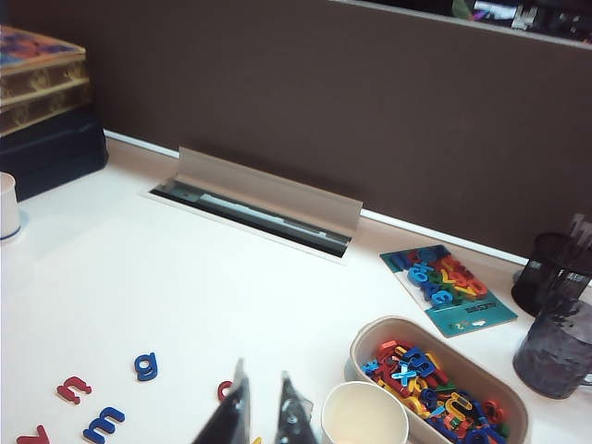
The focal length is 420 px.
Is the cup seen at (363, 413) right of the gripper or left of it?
right
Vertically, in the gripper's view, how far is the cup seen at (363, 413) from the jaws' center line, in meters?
0.278 down
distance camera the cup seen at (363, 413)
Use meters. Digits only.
0.395
